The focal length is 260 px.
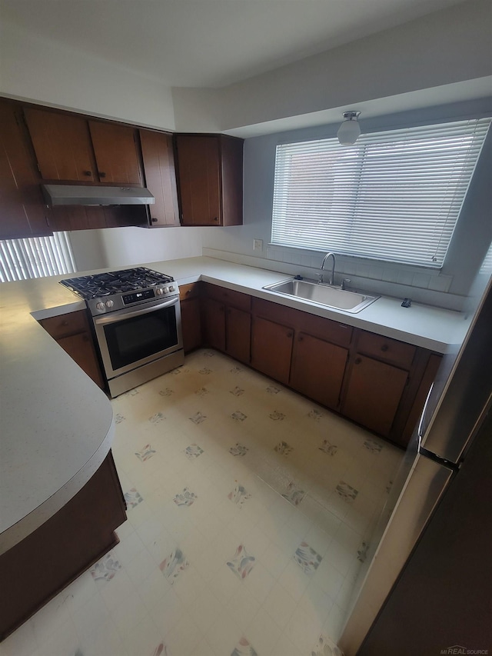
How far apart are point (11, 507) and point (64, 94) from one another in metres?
2.28

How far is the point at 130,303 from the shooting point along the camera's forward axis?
207 centimetres

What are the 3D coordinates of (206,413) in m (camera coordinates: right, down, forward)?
(-0.31, 0.68, 2.09)

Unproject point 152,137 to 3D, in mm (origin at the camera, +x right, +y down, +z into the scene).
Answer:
(-786, -1605, 2225)

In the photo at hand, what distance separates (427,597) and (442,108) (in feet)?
7.32

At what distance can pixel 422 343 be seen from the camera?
1.44m

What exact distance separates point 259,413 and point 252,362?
0.56m

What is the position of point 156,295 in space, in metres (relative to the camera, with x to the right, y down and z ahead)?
(-0.75, -0.27, 2.23)

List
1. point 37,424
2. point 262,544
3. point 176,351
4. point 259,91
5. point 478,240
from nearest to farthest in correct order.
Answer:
point 37,424
point 262,544
point 478,240
point 259,91
point 176,351

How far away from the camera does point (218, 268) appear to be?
277cm

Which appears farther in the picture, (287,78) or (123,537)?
(287,78)

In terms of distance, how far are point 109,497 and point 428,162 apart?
2.50 metres

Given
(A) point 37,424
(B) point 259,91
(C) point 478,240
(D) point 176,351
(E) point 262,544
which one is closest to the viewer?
(A) point 37,424

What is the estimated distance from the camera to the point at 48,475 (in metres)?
0.62

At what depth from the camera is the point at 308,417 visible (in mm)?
2076

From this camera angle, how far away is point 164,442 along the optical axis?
1.83 meters

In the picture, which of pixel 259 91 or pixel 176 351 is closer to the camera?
pixel 259 91

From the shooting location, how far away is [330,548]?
1.29 meters

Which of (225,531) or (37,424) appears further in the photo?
(225,531)

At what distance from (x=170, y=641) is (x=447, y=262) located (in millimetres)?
2385

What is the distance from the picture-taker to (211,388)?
236cm

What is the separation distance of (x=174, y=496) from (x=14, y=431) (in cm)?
105

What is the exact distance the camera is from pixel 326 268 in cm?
228
